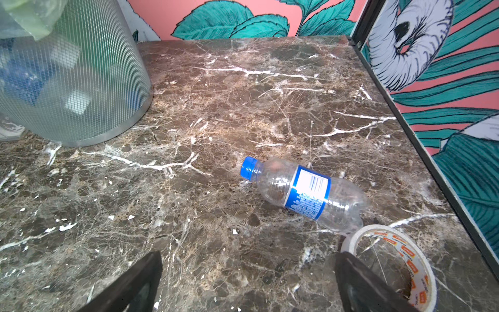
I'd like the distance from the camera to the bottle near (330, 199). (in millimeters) 201 mm.
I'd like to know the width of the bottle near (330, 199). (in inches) 2.0 in.
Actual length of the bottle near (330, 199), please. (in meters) 0.148 m.
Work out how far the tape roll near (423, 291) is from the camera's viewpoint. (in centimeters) 19.1 cm.
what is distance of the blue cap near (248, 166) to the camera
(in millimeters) 237 mm.
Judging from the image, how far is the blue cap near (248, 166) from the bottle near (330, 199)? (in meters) 0.106 m.
